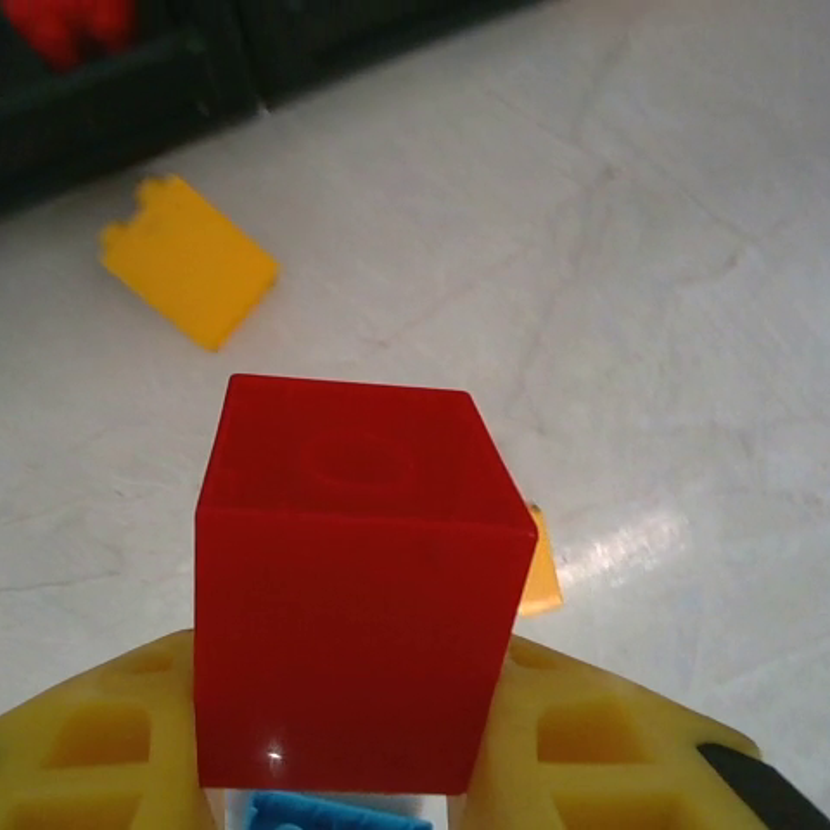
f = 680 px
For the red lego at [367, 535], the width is 3.1 cm.
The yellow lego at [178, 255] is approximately 4.0 cm in width.
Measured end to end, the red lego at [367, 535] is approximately 4.6 cm.
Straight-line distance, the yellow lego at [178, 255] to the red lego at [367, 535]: 14.1 cm.
